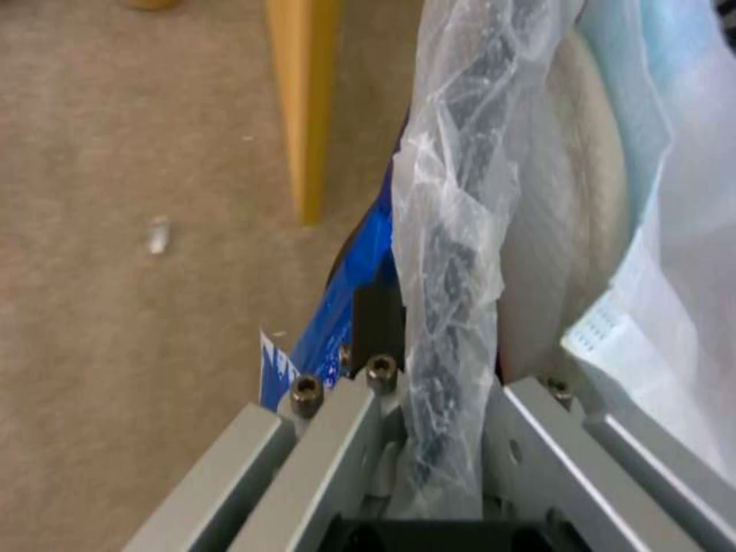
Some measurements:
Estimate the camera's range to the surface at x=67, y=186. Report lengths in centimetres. about 43.8 centimetres
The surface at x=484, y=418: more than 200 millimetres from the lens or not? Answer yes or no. no
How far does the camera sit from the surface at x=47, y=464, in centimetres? about 34.9 centimetres
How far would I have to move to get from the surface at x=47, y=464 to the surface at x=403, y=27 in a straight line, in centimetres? about 63.7 centimetres
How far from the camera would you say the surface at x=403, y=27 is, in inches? about 24.5 inches
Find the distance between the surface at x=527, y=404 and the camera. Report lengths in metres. about 0.085 metres
